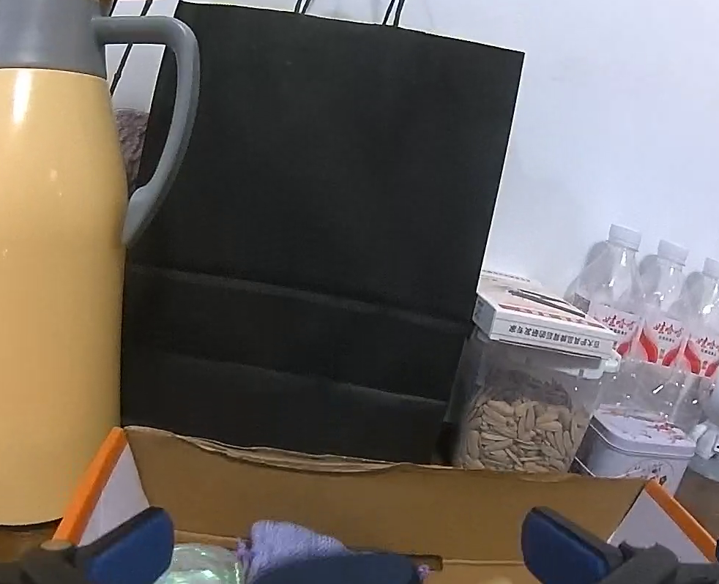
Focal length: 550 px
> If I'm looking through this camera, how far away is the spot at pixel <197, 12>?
34.6 cm
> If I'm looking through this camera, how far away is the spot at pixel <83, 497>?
20.9 cm
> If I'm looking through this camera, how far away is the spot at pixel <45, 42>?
22.3 cm
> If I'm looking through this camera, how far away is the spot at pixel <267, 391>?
40.1 cm
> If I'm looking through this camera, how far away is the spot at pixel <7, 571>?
7.4 cm
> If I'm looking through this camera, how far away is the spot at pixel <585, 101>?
47.2 cm
